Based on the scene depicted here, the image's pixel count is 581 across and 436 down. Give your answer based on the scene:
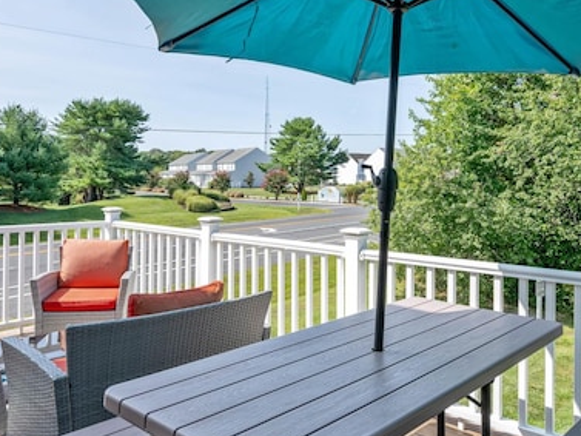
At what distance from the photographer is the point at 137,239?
17.2ft

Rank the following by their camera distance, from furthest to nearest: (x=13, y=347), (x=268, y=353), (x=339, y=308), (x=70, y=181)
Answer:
(x=70, y=181) > (x=339, y=308) > (x=13, y=347) > (x=268, y=353)

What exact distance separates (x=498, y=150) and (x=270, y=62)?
9.42 m

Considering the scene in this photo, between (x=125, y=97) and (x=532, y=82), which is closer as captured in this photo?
(x=532, y=82)

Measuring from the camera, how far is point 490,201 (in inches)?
438

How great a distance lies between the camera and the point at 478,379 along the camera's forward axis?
5.59 feet

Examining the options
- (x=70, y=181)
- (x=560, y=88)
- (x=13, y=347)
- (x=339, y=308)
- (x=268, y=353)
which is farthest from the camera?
(x=70, y=181)

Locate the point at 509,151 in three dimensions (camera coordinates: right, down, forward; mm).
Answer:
(4612, -1416, 10904)

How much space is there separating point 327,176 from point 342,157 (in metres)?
1.40

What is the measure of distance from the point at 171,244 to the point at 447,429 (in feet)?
9.70

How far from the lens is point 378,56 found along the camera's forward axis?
2.88m

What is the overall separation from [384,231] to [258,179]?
29.9 metres

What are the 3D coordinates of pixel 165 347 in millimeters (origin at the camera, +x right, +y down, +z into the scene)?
(-560, 575, 2292)

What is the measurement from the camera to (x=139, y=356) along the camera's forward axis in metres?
2.24

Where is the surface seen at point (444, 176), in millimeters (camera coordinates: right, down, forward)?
(3515, -968, 11787)

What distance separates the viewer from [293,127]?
29.3 m

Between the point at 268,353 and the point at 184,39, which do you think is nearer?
the point at 268,353

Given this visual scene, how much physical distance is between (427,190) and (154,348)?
10.2 metres

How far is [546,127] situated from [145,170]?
1957cm

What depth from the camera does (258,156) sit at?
111 feet

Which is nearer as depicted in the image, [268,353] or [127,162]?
[268,353]

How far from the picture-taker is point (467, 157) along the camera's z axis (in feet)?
38.5

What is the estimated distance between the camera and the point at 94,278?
4.37 m
